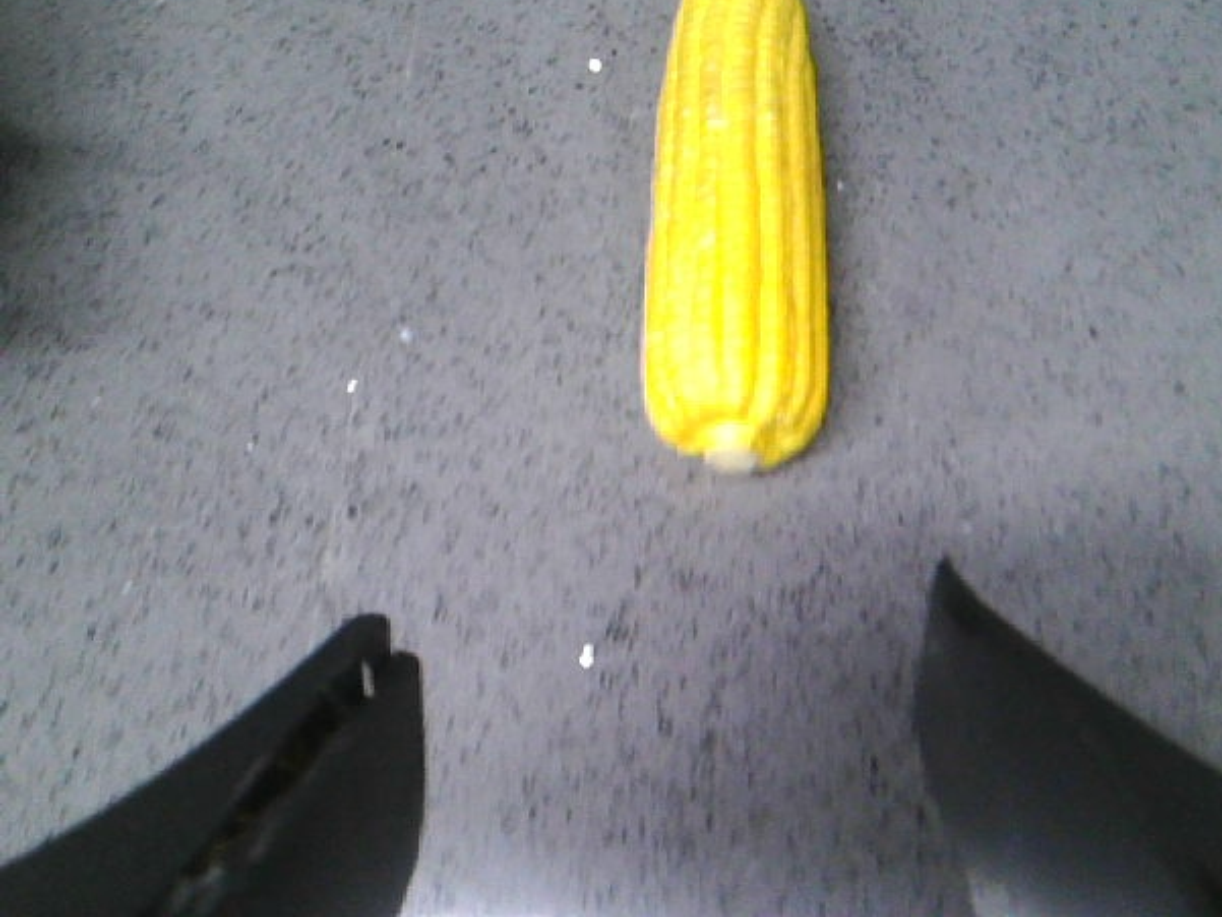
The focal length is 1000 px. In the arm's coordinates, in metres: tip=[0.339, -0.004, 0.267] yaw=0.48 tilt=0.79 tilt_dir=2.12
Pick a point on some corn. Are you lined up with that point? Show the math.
Corn: at (735, 338)
Going straight down, the gripper lands at: (713, 783)
Error right in the picture ≈ 0.011 m
Error up in the picture ≈ 0.098 m
Picture right, in the arm's axes = (cos(yaw), sin(yaw)) = (cos(0.48), sin(0.48)) = (0.887, 0.462)
Picture up, in the arm's axes = (-sin(yaw), cos(yaw)) = (-0.462, 0.887)
Move = error right × picture right + error up × picture up = 0.011 × (0.887, 0.462) + 0.098 × (-0.462, 0.887) = (-0.036, 0.092) m
Goal = tip + move = (0.339, -0.004) + (-0.036, 0.092) = (0.303, 0.088) m
Length of the move = √((-0.036)² + 0.092²) = 0.099 m
Lined up (within 0.02 m)? 0.099 ≥ 0.02, so no
